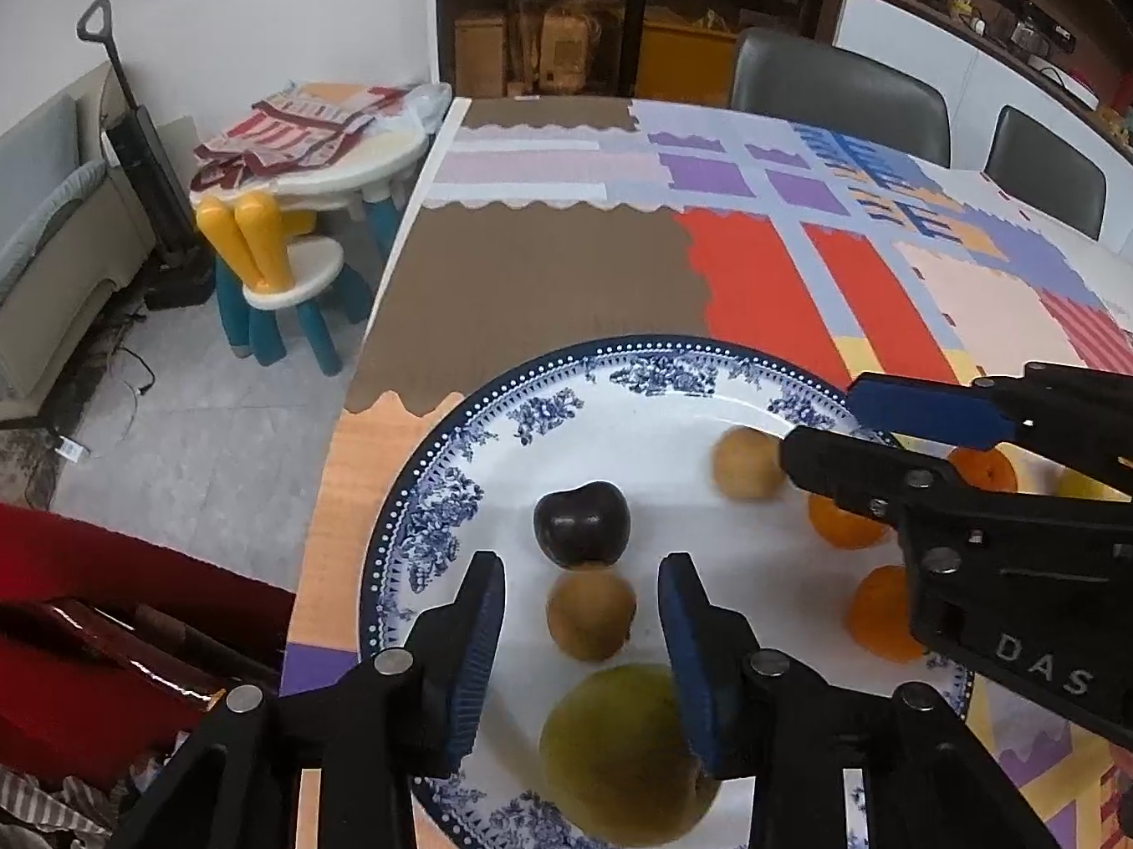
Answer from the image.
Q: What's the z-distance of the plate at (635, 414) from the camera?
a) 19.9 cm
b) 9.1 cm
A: a)
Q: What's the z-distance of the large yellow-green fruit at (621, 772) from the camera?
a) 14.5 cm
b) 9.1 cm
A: b)
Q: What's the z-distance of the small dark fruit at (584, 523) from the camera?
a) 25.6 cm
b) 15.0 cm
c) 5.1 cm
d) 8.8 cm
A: b)
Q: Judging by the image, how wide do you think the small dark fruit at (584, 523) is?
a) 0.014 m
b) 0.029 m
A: b)
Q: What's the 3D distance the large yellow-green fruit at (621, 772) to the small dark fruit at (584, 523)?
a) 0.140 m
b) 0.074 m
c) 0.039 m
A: b)
